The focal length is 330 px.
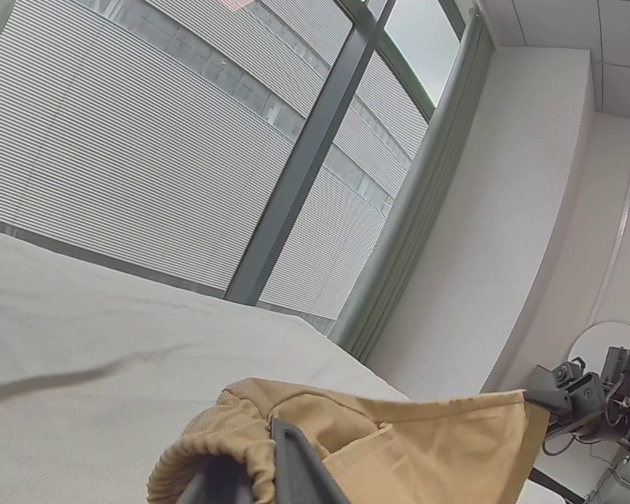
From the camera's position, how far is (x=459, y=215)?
2229 mm

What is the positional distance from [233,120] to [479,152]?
1.824 m

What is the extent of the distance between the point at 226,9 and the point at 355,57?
2.346 feet

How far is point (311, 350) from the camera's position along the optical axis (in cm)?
127.6

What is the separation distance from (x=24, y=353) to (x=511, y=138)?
2767mm

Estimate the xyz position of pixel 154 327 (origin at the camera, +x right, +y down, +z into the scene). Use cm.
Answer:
(-40.6, 19.5, 75.8)

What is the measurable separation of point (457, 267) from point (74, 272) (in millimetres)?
2126

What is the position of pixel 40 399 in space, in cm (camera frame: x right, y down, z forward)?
(-36.8, 20.8, 32.6)

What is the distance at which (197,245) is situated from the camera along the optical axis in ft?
4.575

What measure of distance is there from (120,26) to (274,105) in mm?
754

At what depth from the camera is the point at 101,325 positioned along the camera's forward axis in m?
0.617

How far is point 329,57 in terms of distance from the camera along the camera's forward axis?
62.57 inches

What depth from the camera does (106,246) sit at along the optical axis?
3.566ft

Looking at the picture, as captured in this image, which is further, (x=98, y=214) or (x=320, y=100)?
(x=320, y=100)

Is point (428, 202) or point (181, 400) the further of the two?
point (428, 202)

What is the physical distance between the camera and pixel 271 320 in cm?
142.1

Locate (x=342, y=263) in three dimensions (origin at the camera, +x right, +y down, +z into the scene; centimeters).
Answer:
(16.4, 7.0, 196.0)

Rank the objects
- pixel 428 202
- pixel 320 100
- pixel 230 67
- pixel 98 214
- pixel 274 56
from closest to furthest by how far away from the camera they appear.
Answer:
pixel 98 214 < pixel 230 67 < pixel 274 56 < pixel 320 100 < pixel 428 202

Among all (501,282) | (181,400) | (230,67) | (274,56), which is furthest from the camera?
(501,282)

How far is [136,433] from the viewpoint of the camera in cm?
39.2

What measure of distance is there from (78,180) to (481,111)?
8.761 feet

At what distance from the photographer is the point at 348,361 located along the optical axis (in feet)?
4.563

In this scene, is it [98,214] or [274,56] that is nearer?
[98,214]
